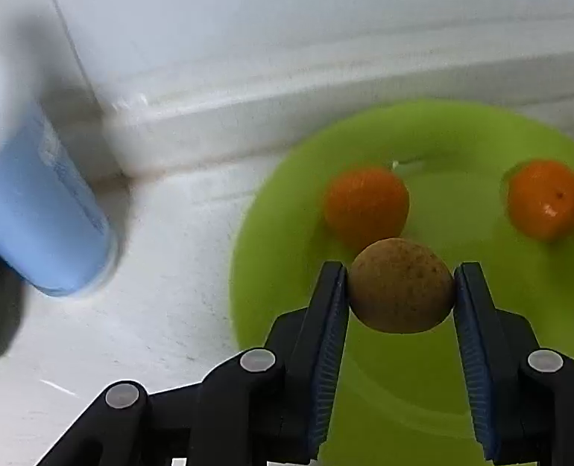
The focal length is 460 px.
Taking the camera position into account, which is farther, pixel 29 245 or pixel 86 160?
pixel 86 160

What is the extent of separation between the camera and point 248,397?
0.254ft

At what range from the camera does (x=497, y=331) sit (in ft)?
0.284

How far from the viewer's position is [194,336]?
22.3 centimetres

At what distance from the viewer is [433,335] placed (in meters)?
0.202

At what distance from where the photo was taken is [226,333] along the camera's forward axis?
222 mm

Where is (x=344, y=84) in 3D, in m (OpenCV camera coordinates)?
(0.031, -0.083, 0.246)

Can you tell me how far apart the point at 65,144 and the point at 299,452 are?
0.237 meters

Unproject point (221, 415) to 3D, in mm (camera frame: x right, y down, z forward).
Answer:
(-12, 31, 73)

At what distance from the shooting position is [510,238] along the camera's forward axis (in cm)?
22.1

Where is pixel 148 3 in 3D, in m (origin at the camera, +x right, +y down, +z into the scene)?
(-0.074, -0.108, 0.200)

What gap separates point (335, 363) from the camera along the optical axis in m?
0.099

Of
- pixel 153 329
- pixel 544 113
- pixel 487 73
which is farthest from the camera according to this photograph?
pixel 544 113

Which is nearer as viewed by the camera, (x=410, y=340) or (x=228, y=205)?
(x=410, y=340)

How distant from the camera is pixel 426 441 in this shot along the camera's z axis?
17.2 cm

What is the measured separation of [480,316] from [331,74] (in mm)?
188

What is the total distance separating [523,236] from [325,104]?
13.4cm

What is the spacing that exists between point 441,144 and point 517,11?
99mm

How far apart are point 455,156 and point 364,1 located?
103mm

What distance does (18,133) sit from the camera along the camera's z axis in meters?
0.153

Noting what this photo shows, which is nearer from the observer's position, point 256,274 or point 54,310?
point 256,274

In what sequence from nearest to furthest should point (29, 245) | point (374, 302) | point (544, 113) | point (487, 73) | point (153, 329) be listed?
point (374, 302) < point (29, 245) < point (153, 329) < point (487, 73) < point (544, 113)

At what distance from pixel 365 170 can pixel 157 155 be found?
131mm
